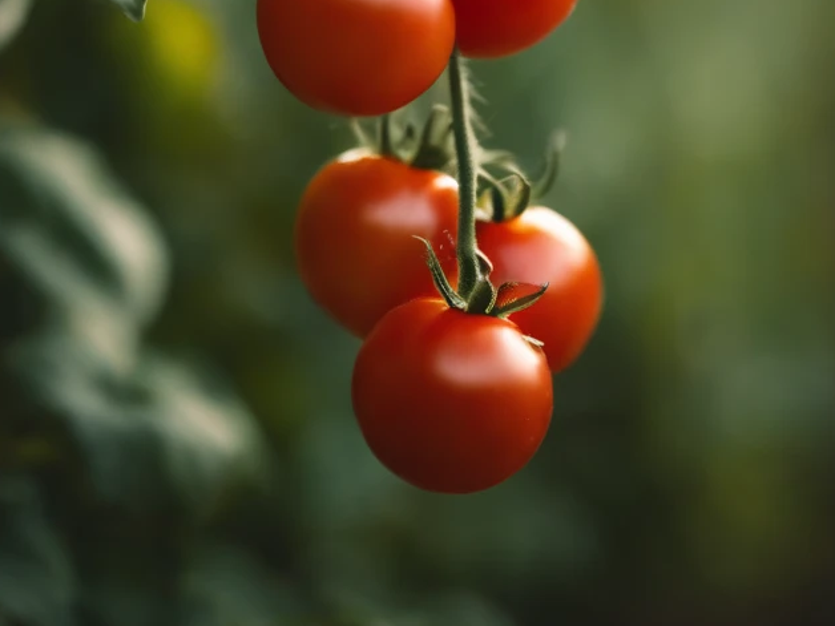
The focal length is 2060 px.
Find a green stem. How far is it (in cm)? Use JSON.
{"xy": [467, 192], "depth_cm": 36.9}
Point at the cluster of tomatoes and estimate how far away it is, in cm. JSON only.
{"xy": [420, 4], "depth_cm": 35.8}
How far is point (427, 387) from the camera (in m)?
0.36
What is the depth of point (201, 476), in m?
0.56
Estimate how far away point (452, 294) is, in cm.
37.0
